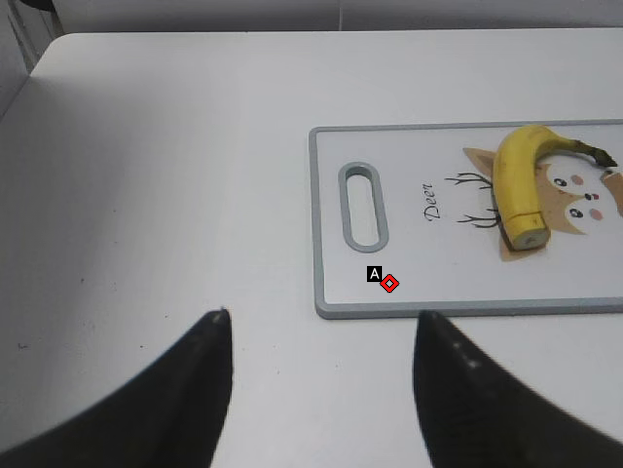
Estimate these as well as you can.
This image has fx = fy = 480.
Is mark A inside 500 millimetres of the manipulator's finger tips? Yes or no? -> Yes
